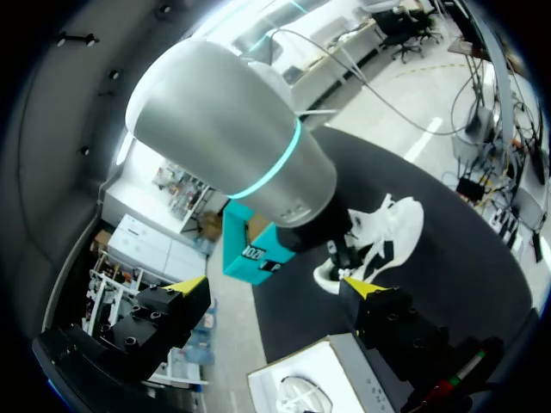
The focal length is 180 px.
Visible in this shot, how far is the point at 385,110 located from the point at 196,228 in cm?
374.4

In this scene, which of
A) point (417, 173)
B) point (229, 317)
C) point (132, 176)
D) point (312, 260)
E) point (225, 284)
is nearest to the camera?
point (417, 173)

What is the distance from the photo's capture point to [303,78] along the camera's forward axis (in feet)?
6.786

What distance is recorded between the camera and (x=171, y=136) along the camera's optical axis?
100 mm

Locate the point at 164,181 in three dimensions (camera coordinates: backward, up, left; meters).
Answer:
(-3.082, 0.577, 2.208)

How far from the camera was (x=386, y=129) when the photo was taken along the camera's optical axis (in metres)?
1.502

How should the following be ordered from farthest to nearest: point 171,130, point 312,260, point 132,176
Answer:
point 132,176, point 312,260, point 171,130

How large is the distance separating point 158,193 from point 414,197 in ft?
13.056

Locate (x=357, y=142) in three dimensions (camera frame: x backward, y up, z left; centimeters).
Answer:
(-62.2, 26.8, -31.9)

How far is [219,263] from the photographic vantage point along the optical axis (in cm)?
280.9

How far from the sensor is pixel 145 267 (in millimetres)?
2233

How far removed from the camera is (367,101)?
1.905 meters

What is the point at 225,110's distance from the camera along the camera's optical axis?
0.096 metres

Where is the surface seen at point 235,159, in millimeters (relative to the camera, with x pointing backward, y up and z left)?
(-119, 35, 28)

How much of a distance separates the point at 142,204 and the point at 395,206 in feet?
12.426

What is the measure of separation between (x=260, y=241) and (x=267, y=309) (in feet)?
0.835

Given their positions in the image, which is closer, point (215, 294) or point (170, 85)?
point (170, 85)

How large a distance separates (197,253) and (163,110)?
361.1 cm

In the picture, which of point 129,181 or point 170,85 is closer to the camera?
point 170,85

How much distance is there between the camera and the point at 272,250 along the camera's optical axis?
562 mm

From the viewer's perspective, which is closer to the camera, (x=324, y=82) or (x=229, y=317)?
(x=229, y=317)

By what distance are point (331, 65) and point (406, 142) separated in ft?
7.608

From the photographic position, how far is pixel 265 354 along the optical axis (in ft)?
1.496
